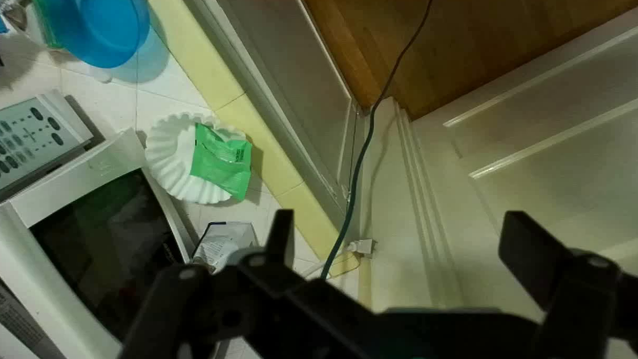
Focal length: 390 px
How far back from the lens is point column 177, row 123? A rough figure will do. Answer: 0.56 m
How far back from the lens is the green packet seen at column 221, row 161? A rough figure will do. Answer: 0.54 m
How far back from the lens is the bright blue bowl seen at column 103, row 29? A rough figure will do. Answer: 0.51 m
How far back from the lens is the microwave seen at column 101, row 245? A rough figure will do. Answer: 0.48 m
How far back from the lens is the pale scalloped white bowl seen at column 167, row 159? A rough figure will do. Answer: 0.56 m
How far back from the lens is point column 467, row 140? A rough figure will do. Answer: 1.06 m
